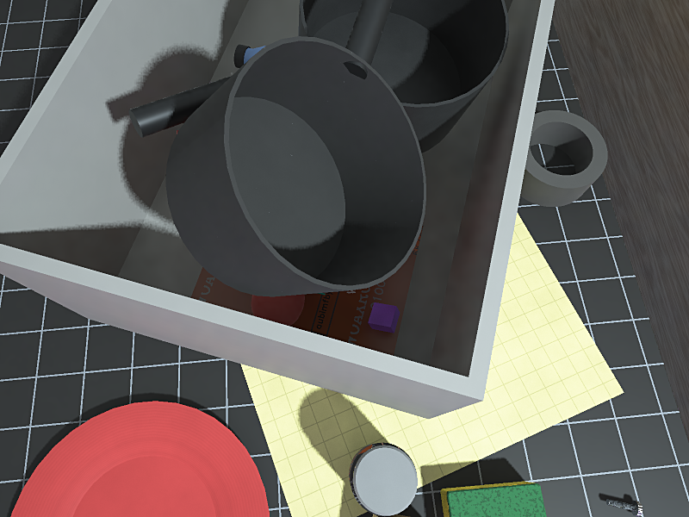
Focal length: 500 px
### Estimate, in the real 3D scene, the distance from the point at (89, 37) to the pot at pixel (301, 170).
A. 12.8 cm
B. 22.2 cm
B. 22.2 cm

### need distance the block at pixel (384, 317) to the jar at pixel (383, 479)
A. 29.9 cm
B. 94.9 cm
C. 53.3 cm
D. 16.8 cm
D. 16.8 cm

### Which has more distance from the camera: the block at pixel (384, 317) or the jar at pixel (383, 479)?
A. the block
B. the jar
A. the block

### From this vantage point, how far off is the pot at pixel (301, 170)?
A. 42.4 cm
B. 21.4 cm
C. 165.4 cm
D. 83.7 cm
A. 42.4 cm

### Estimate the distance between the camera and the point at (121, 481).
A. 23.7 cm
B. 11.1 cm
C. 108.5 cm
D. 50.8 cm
D. 50.8 cm

